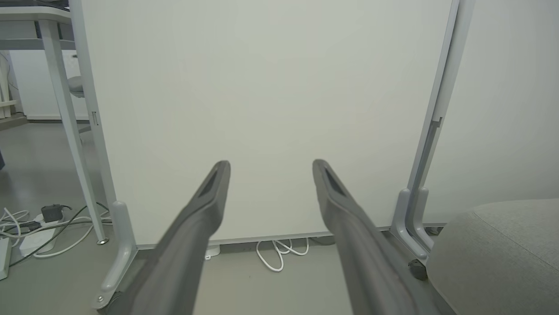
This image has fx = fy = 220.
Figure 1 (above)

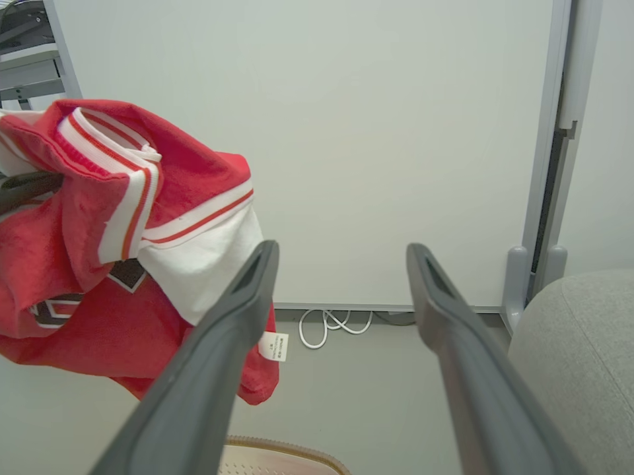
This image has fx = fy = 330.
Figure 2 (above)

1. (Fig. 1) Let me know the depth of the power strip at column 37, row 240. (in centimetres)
76.8 centimeters.
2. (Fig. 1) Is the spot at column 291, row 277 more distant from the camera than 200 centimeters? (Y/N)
N.
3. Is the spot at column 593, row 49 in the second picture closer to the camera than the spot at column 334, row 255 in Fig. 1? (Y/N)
Y.
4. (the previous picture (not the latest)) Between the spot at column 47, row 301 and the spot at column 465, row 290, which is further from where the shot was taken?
The spot at column 47, row 301.
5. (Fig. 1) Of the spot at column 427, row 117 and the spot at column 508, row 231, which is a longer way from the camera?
The spot at column 427, row 117.
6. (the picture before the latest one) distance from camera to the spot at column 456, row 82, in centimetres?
67.5 centimeters.
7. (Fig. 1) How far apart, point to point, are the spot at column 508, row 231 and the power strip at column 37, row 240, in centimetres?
143.0 centimeters.
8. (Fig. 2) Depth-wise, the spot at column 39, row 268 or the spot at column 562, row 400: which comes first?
The spot at column 39, row 268.
